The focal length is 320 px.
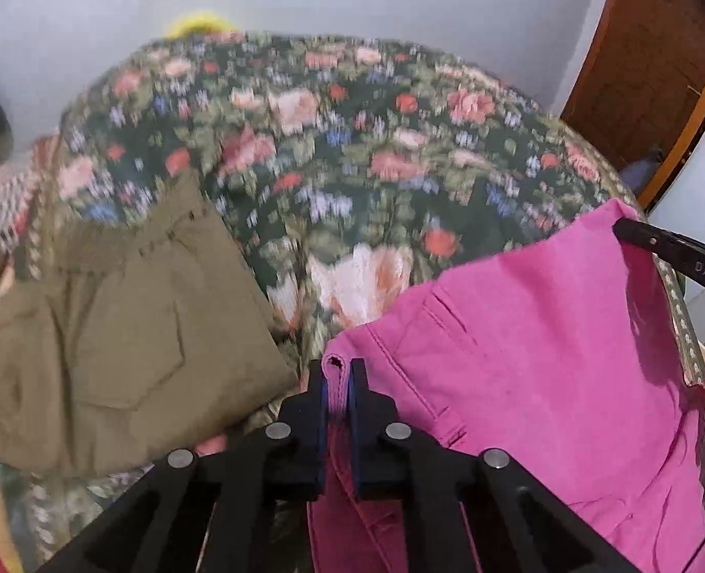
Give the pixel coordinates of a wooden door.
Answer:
(645, 71)

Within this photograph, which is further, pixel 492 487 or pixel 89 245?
pixel 89 245

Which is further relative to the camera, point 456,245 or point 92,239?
point 92,239

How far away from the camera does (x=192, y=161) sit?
0.273 metres

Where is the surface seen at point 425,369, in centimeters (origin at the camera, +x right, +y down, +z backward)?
(2.9, 3.3, -12.2)

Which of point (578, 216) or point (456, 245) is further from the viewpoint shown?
point (578, 216)

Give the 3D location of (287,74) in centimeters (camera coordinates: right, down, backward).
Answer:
(-7.7, -26.3, -32.3)

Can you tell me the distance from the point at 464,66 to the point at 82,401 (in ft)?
1.836

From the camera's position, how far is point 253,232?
212 mm

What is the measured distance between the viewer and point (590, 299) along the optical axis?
0.145 metres

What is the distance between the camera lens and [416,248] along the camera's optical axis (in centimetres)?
15.7

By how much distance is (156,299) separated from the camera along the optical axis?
184mm

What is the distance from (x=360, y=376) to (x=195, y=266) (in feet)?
0.468

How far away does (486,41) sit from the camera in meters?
1.152

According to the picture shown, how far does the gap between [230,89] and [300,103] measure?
3.19 inches

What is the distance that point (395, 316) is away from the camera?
13.6 centimetres

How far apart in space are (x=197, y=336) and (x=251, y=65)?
1.128 ft

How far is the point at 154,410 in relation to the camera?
0.156 m
